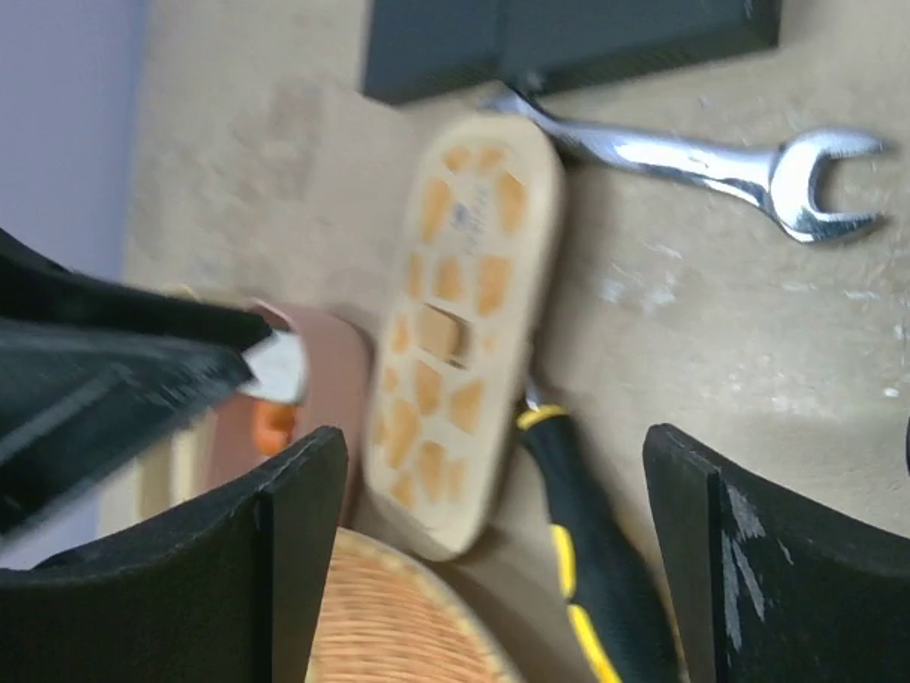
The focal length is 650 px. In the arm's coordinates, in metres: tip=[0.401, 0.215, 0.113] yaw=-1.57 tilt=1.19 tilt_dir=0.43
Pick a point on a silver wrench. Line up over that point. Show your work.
Silver wrench: pixel (767, 178)
Spot straight below the gripper: (698, 451)
Error right in the image ≈ 0.034 m
Error up in the image ≈ 0.081 m
Image right, in the arm's axes = (cos(yaw), sin(yaw)) = (cos(-1.57), sin(-1.57)) = (0.001, -1.000)
Image up, in the arm's axes = (-sin(yaw), cos(yaw)) = (1.000, 0.001)
Move = error right * image right + error up * image up = 0.034 * (0.001, -1.000) + 0.081 * (1.000, 0.001) = (0.081, -0.034) m
New position = tip + move = (0.401, 0.215) + (0.081, -0.034) = (0.482, 0.181) m
Distance to move = sqrt(0.081^2 + (-0.034)^2) = 0.088 m
Lined up to begin with (within 0.02 m)? 0.088 >= 0.02, so no
